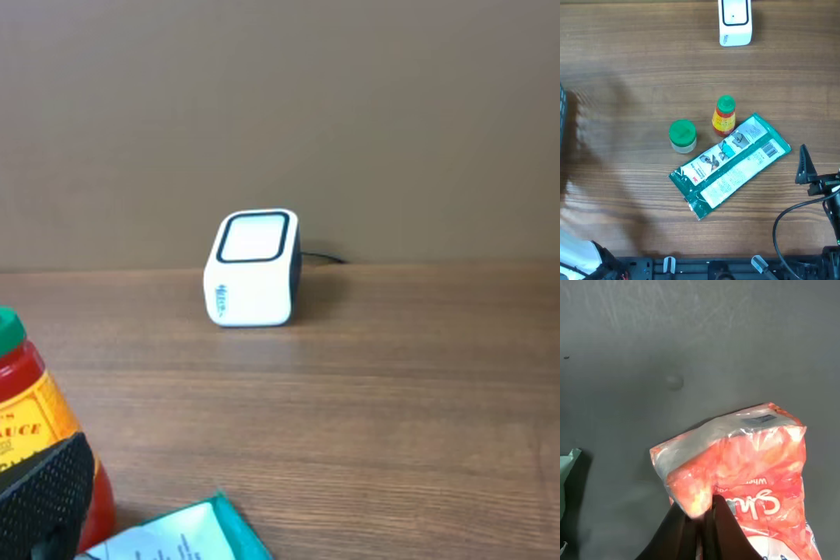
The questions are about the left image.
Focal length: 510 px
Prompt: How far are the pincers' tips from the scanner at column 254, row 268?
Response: I estimate 42.3 centimetres.

